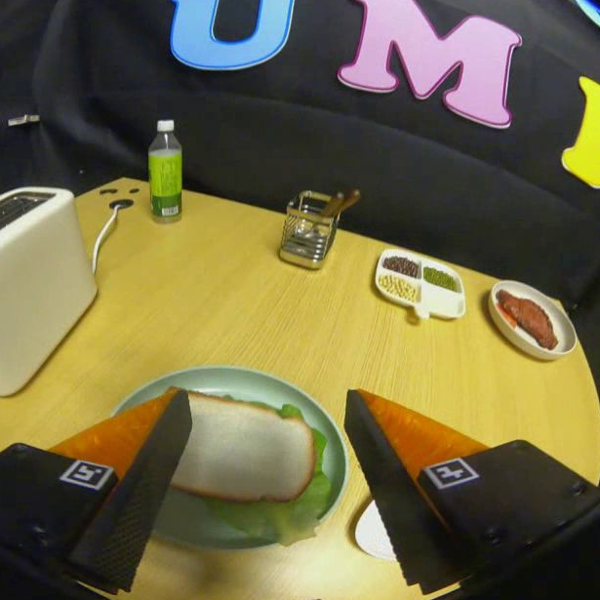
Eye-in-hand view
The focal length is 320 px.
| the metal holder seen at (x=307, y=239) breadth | 8.0 cm |
